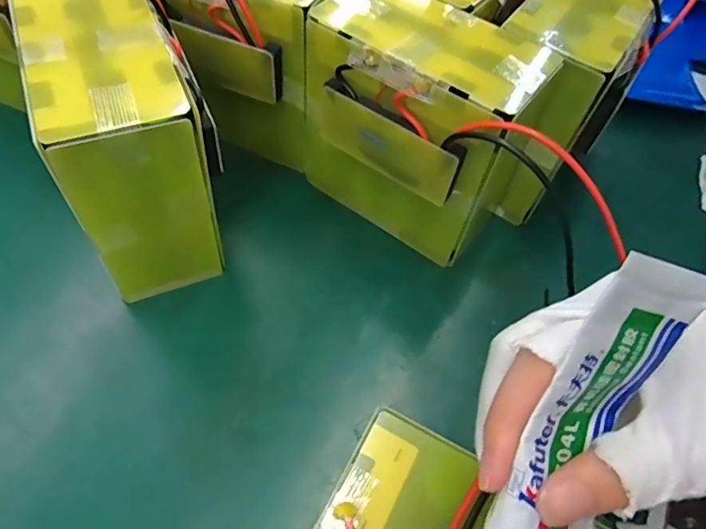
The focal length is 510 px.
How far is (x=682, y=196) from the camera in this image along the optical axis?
1.505ft

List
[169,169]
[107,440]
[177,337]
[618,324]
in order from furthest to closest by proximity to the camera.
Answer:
[177,337]
[107,440]
[169,169]
[618,324]

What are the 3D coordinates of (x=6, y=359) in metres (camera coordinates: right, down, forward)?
(-0.219, 0.060, 0.322)

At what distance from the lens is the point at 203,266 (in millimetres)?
351

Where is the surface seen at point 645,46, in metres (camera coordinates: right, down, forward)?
(0.195, -0.145, 0.344)

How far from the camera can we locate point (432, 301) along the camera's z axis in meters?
0.370

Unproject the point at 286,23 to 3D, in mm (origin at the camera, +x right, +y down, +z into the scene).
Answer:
(-41, -150, 319)

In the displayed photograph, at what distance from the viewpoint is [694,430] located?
160 mm

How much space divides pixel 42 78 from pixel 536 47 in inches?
10.56

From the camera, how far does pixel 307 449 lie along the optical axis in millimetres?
304

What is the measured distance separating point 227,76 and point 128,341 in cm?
19.4

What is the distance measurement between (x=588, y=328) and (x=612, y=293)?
0.041 feet

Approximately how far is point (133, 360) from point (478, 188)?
0.246 m

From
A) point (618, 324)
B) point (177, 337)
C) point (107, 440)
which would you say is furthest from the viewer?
point (177, 337)

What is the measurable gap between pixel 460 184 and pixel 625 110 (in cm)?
27.1

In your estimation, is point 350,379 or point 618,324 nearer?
point 618,324

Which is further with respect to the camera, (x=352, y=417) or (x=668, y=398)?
(x=352, y=417)

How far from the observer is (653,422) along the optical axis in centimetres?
16.3

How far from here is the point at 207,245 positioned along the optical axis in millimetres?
334

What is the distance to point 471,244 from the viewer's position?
404mm

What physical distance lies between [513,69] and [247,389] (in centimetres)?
24.8

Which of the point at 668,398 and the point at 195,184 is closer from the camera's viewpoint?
the point at 668,398

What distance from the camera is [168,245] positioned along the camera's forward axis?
316mm
